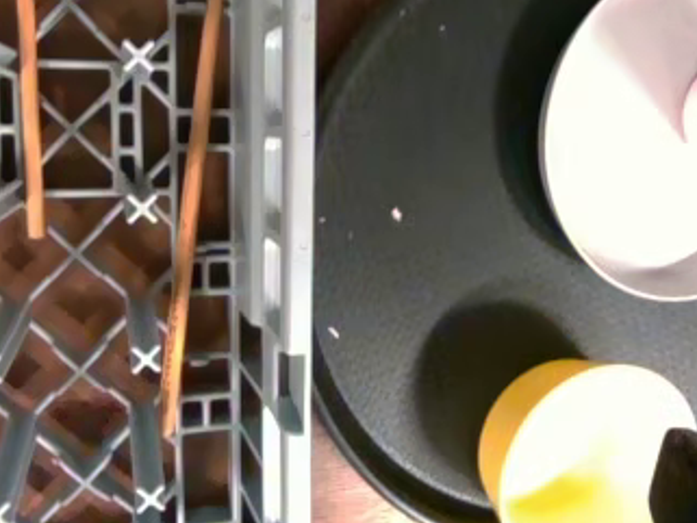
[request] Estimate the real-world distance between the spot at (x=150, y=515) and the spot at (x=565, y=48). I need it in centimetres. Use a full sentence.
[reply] The spot at (x=565, y=48) lies at a distance from the spot at (x=150, y=515) of about 30.3 cm.
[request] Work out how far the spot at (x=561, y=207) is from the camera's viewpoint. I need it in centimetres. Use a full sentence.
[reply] The spot at (x=561, y=207) lies at roughly 38.0 cm from the camera.
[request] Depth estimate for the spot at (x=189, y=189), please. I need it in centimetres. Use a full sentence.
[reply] The camera sees the spot at (x=189, y=189) at a depth of 30.2 cm.
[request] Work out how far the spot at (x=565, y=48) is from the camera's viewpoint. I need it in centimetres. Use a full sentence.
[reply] The spot at (x=565, y=48) appears at a camera distance of 35.3 cm.
